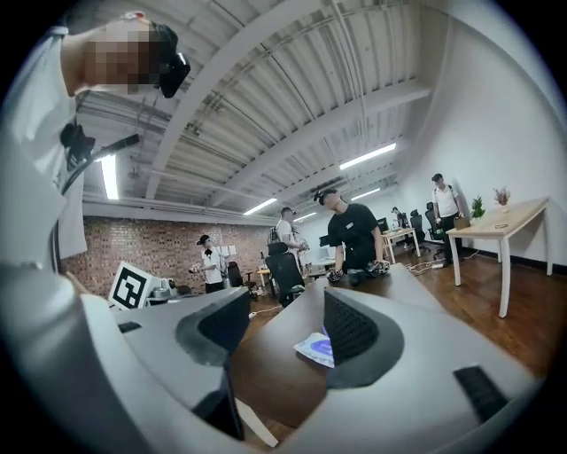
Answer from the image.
**Question:** Depth reading at point (183, 125)?
A: 1 ft B: 2 ft C: 4 ft D: 3 ft
**Answer:** C

**Question:** Point (224, 251) is less than 9.3 ft from camera, true?
A: No B: Yes
**Answer:** A

**Question:** Camera-to-point (325, 142) range?
A: 15 ft B: 8 ft C: 2 ft D: 4 ft
**Answer:** B

**Question:** how far apart point (183, 125) and point (166, 244)
A: 1 ft B: 2 ft C: 5 ft D: 9 ft
**Answer:** D

**Question:** quick check: point (229, 167) or point (191, 129) closer to cam?
A: point (229, 167) B: point (191, 129)
**Answer:** B

